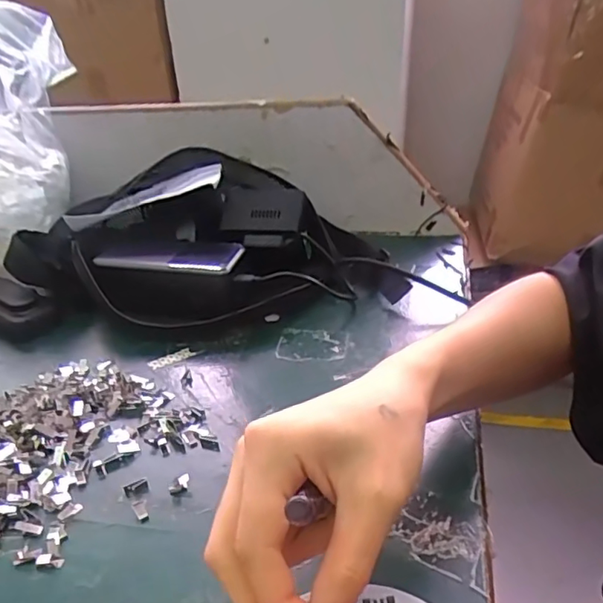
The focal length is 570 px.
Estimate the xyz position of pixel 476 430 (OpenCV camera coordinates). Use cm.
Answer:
(11.3, 8.4, 35.5)

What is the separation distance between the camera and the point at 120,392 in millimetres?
405

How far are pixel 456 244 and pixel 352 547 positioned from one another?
1.517 feet

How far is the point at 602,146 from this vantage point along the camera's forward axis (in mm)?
1244

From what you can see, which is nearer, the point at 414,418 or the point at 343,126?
the point at 414,418

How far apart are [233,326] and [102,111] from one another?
315mm

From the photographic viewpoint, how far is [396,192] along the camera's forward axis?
0.623m

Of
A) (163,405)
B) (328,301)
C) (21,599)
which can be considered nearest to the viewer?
(21,599)

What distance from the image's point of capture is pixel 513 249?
4.507ft

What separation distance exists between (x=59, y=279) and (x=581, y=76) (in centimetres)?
110.6

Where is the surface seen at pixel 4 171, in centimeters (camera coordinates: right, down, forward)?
(-27.9, -11.7, 55.4)

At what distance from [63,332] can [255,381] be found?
19.4cm

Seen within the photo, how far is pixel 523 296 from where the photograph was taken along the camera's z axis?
346 millimetres

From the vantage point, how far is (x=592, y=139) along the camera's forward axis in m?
1.236

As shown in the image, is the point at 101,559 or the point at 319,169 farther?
the point at 319,169

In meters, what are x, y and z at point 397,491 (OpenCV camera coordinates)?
(0.036, 0.073, 0.207)

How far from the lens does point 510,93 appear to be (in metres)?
1.588

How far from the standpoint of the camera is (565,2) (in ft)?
4.059

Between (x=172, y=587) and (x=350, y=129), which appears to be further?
(x=350, y=129)

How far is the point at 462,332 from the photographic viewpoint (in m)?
0.302

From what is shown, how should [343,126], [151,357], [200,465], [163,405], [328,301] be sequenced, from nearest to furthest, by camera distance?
[200,465]
[163,405]
[151,357]
[328,301]
[343,126]

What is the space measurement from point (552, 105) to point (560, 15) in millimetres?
183

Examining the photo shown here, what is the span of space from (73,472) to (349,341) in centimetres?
22.8
